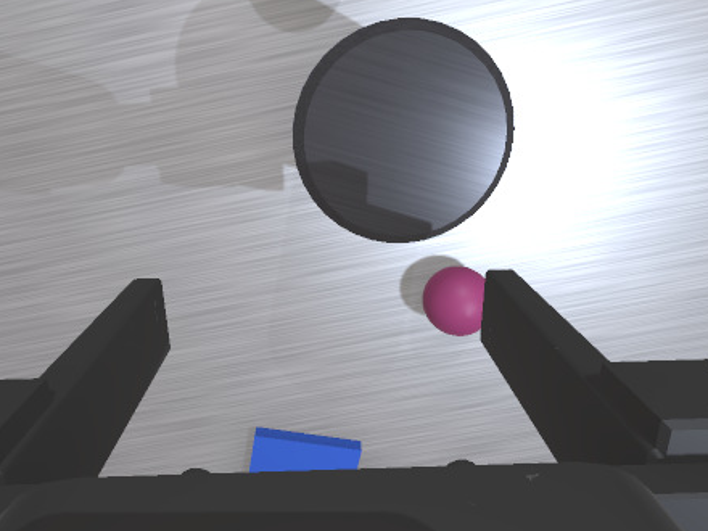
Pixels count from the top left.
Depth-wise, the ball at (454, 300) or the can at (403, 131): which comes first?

The can is closer to the camera.

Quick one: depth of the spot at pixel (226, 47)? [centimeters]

Maybe 23.6cm.

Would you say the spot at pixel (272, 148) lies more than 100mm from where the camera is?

Yes

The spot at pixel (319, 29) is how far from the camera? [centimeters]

The spot at pixel (319, 29) sits about 23.6cm away.

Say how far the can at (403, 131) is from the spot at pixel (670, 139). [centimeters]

I get 20.1cm.

